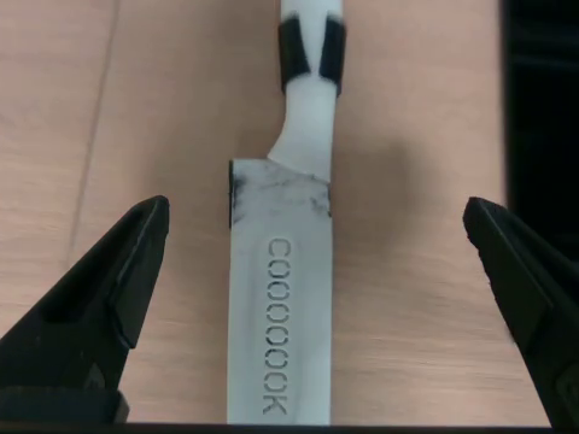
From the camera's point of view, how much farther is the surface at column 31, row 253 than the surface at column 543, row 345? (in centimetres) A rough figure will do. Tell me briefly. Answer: 10 centimetres, approximately.
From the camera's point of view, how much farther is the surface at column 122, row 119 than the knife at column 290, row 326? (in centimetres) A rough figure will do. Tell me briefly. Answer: 4 centimetres, approximately.
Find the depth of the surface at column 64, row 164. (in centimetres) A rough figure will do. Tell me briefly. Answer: Somewhere near 20 centimetres.
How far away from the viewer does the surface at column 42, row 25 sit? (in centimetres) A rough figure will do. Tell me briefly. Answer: The depth is 21 centimetres.
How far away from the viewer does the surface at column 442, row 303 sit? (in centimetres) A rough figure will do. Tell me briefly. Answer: Its depth is about 19 centimetres.
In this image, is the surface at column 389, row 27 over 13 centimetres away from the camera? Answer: Yes
